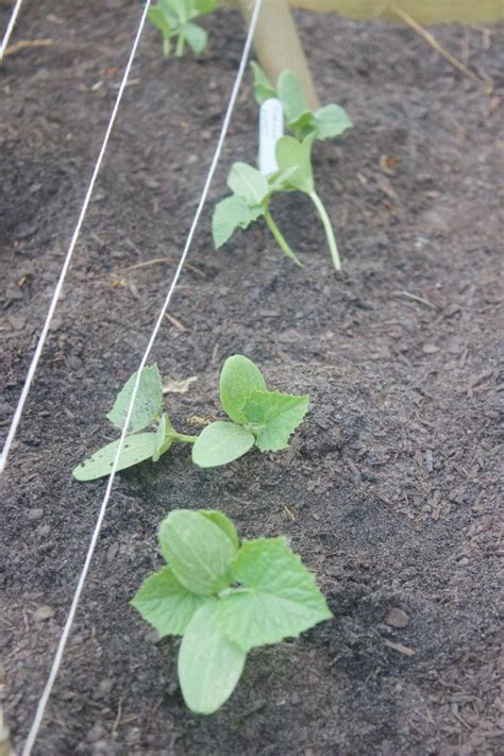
Which one is deeper in the image, the small twig at pixel (154, 263) or the small sprout at pixel (224, 601)? Tell me briefly. The farther one is the small twig.
how far apart the small twig at pixel (154, 263) and the small sprout at pixel (224, 601)
Tell me briefly. Straight line: 362 millimetres.
What is the distance between the camera and the broad heart-shaped leaf at pixel (270, 595)? Tell me briefly. Approximately 705 millimetres.
From the viewpoint of this shot, is the white plastic plant label at pixel (270, 134) under 1500 millimetres away? Reply YES or NO. YES
